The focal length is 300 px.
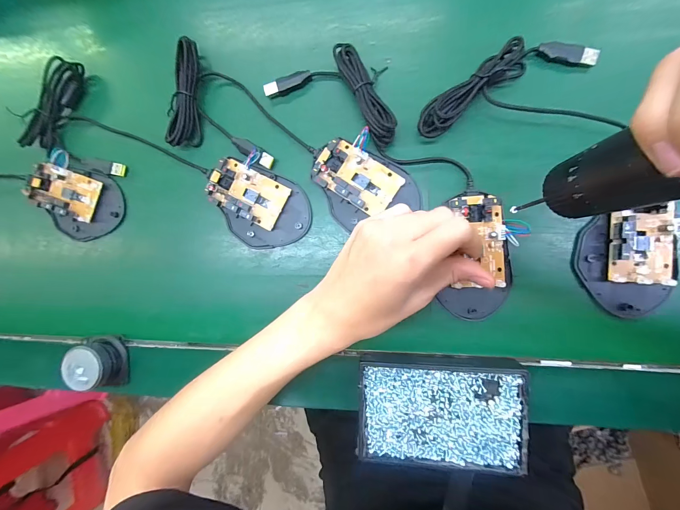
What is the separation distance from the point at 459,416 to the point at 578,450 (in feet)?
3.195

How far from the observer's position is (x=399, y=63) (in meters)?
0.275

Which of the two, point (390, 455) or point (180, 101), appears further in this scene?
point (180, 101)

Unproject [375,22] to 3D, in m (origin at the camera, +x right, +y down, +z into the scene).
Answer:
(0.033, -0.218, 0.278)

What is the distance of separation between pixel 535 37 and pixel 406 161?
14.3cm

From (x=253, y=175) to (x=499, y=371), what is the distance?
0.276 meters

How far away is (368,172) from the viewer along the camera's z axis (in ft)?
0.877

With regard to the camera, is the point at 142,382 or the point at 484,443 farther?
the point at 142,382

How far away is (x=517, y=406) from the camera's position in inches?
9.52

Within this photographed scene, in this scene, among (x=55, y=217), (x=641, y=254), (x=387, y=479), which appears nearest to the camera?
(x=641, y=254)

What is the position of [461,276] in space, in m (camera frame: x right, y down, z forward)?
(0.086, 0.015, 0.209)

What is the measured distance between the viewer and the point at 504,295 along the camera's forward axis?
10.00 inches

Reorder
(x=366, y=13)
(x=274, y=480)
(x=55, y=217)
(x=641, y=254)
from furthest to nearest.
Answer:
(x=274, y=480)
(x=55, y=217)
(x=366, y=13)
(x=641, y=254)

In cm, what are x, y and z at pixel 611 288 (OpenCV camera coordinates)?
(22.4, 2.8, 24.5)

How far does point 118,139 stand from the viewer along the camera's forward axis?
0.302 meters

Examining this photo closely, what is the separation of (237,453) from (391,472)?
34.86 inches

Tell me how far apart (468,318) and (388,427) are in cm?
11.7

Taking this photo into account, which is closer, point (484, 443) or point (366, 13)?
point (484, 443)

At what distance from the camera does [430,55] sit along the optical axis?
0.884 feet

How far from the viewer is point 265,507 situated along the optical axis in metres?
0.975

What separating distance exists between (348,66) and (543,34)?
0.163 meters

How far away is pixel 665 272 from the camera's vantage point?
0.234 m

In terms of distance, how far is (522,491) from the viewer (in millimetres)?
332
